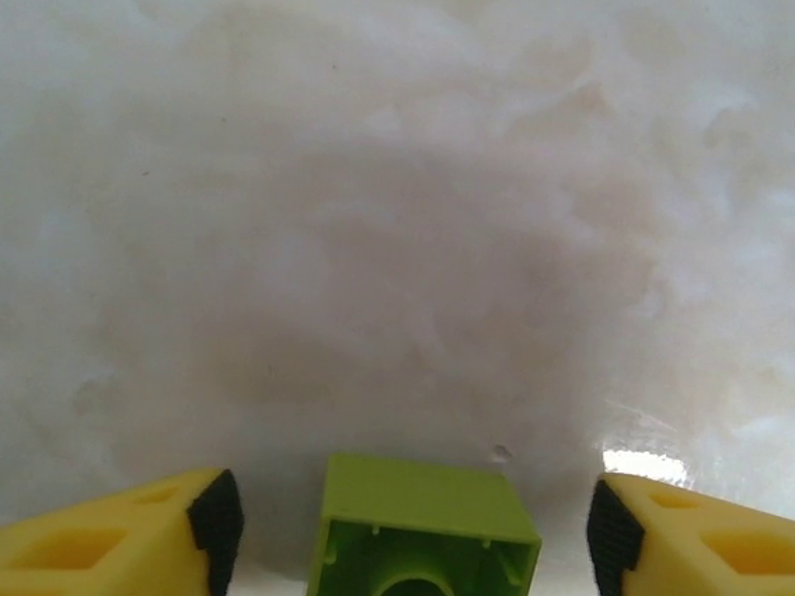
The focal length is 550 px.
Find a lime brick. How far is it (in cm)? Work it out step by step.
Pixel: (421, 544)
Opposite edges: (317, 539), (535, 567)
Size in the image = √((535 - 317)² + (567 - 539)²) = 220 px
Physical size ≈ 3.2 cm
Distance = focal length × physical size / size in the image = 550 × 3.2 / 220 = 8.0 cm
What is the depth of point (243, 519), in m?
0.10
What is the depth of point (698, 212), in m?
0.10
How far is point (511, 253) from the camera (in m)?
0.09
